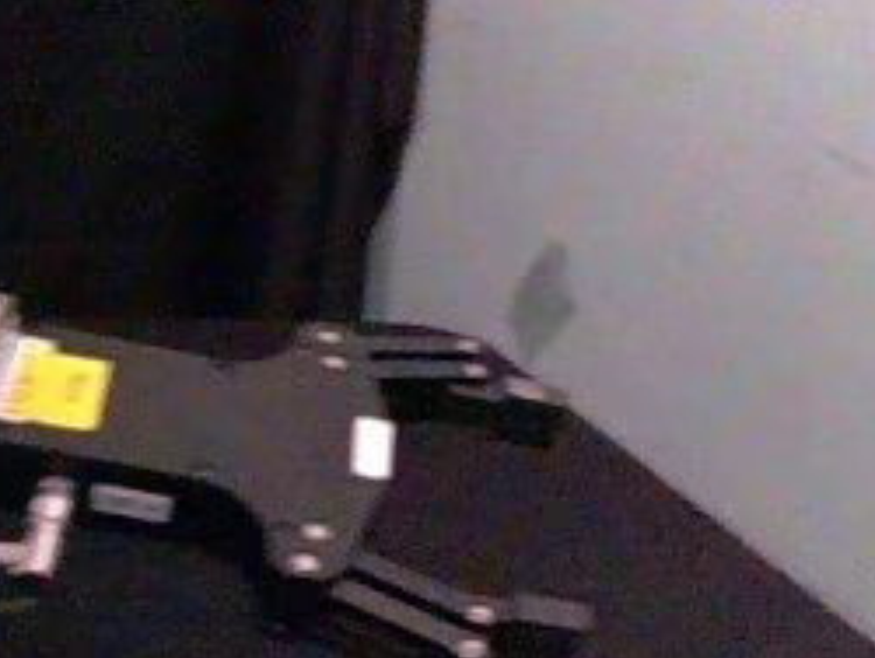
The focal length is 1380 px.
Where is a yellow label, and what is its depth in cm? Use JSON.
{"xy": [61, 386], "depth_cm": 33.3}
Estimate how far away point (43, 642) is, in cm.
47.9
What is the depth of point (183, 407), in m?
0.338
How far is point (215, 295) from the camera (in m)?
1.005
